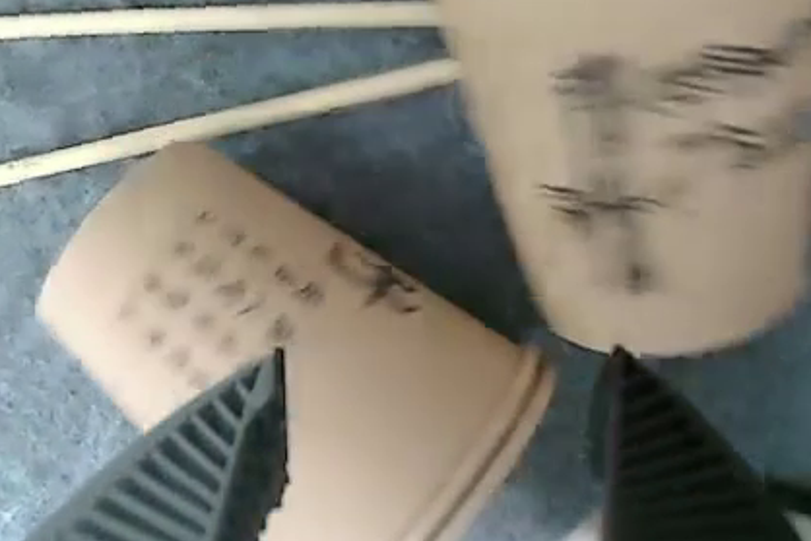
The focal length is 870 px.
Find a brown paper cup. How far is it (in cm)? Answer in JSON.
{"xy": [194, 272], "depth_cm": 17.8}
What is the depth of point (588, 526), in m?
0.22
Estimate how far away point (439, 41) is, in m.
0.20
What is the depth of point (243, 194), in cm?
19.2
